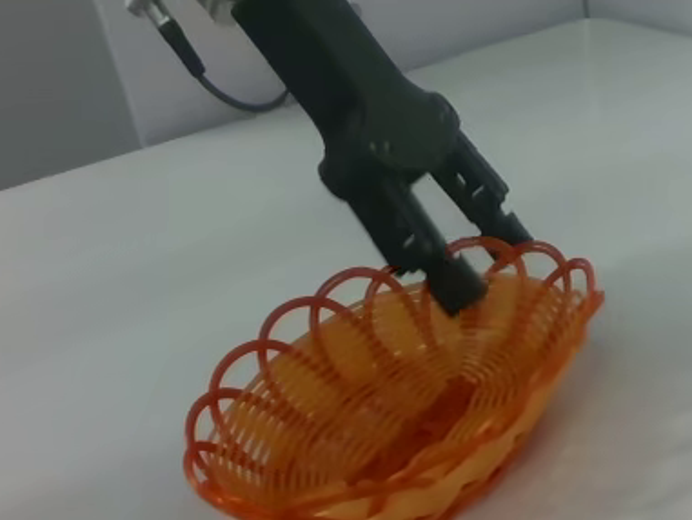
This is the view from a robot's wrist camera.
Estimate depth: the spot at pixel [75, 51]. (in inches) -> Somewhere near 45.3in.
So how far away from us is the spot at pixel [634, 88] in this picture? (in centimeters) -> Around 75.7cm.
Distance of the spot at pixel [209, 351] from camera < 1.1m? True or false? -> true
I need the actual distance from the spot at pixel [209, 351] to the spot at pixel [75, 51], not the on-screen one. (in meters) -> It comes to 0.705m.
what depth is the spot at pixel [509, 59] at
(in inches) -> The depth is 35.5in.
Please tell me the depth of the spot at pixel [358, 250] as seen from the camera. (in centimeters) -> 60.0cm, roughly.
